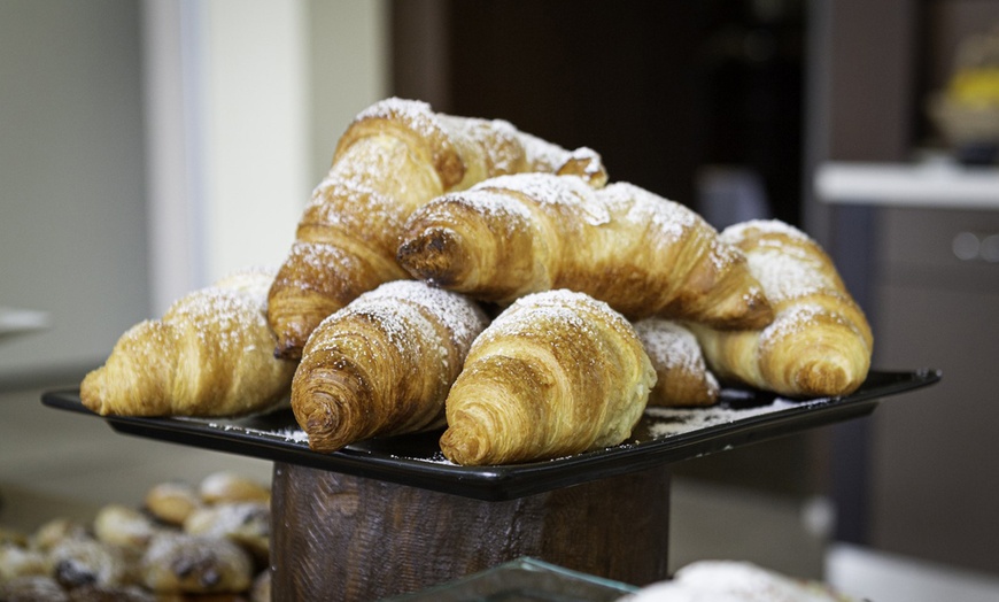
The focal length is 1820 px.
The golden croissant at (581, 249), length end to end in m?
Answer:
0.141 m.
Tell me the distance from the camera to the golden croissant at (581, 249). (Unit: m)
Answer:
0.711 m.
